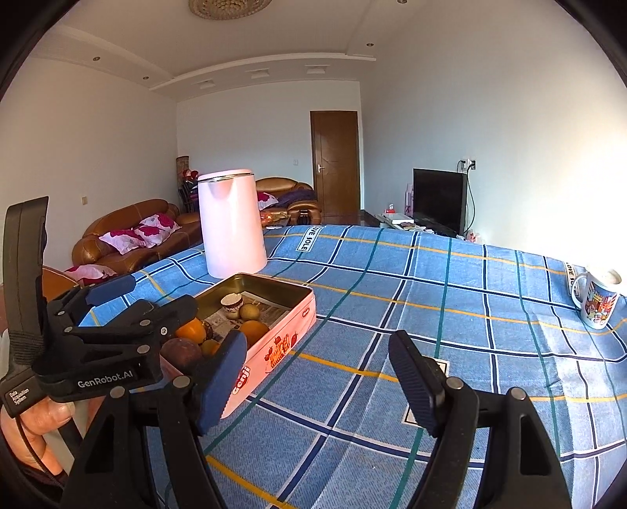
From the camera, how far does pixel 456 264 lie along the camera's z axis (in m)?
0.406

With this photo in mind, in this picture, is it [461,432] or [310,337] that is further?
[310,337]

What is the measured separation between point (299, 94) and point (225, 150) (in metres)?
1.701

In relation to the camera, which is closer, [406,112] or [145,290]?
[145,290]

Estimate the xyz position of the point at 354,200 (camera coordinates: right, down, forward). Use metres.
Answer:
(0.737, -1.332, 4.487)

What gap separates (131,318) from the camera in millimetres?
319

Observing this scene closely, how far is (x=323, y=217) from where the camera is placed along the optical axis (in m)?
4.275

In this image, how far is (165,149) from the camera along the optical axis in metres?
3.241

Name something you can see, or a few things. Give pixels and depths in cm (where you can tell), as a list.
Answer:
- printed mug [598,299]
- pink metal tin [274,349]: 24.8 cm
- tall pink kettle [232,224]: 44.1 cm

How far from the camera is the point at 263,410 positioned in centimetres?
19.6

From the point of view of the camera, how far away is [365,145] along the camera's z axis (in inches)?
151.89

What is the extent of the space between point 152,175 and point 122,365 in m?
4.135

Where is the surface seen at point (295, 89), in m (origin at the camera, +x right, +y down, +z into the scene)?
(-0.376, -3.297, 3.479)

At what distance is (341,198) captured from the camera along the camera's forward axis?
443.7cm

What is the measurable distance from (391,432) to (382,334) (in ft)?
0.461

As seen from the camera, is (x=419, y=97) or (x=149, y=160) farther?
(x=149, y=160)

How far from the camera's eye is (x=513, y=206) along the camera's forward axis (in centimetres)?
105.6

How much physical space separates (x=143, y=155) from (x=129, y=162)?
0.373 metres
